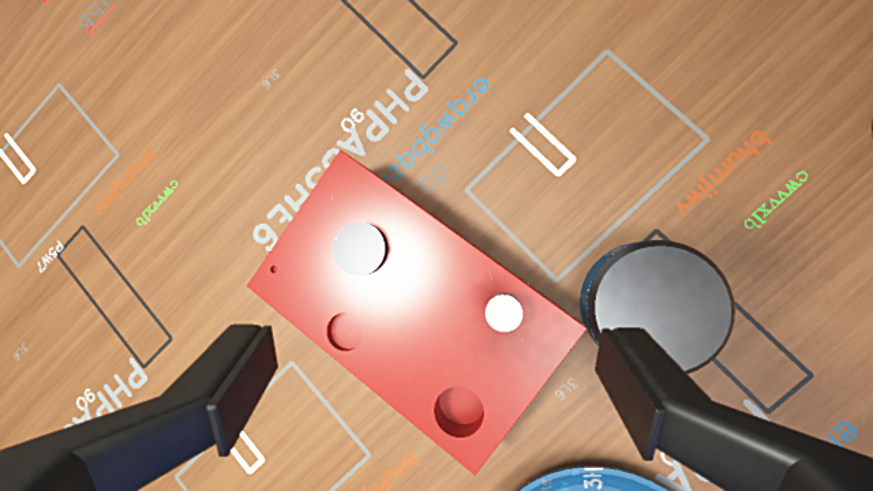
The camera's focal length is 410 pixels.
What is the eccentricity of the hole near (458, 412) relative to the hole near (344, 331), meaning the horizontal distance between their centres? about 85 mm
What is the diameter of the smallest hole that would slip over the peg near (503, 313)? about 19 mm
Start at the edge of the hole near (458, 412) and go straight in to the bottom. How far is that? about 21 mm
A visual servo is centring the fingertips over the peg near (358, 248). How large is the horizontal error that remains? about 77 mm
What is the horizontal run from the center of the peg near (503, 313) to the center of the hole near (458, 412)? about 67 mm
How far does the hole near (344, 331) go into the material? about 7 mm
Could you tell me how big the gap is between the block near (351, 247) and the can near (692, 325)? about 6 mm
